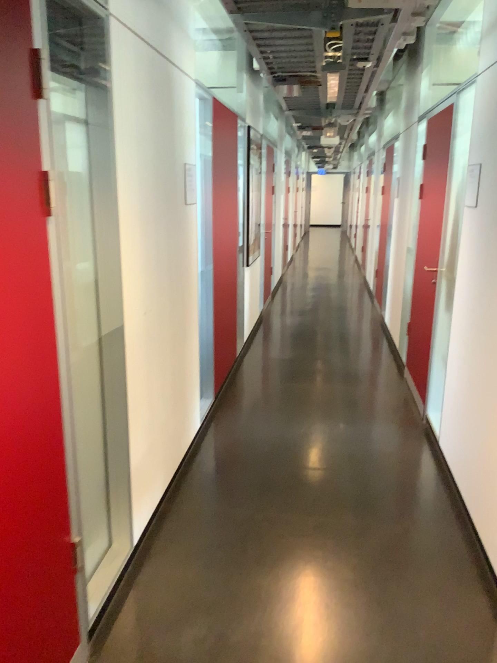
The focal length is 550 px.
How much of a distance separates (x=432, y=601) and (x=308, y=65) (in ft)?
9.55

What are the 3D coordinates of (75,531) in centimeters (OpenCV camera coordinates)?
(-53, 64, 169)

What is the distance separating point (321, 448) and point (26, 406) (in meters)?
2.33

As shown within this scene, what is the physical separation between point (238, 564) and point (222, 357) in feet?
6.79

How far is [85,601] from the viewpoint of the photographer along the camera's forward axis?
1.85 metres

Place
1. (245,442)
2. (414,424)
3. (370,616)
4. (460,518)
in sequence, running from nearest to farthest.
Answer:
(370,616) → (460,518) → (245,442) → (414,424)

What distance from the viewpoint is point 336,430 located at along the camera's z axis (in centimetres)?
369

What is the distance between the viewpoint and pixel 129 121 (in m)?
2.03

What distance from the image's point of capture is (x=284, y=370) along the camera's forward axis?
192 inches

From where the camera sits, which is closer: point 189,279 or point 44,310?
point 44,310

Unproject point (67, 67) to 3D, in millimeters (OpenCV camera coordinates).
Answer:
(-593, -845, 1810)

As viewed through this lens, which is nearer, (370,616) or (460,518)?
(370,616)

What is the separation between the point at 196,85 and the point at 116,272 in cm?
166

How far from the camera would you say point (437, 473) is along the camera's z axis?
312 cm

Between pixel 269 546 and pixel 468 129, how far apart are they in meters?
2.58

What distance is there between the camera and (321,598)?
2176 millimetres

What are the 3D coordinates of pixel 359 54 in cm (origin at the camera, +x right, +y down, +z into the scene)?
(67, -160, 326)

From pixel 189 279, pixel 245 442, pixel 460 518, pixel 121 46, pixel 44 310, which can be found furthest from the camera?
pixel 245 442

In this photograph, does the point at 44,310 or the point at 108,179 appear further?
the point at 108,179

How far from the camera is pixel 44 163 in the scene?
57.2 inches

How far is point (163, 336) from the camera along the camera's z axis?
2.64 meters

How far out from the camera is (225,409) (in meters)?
4.00

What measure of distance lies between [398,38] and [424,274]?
5.42 ft
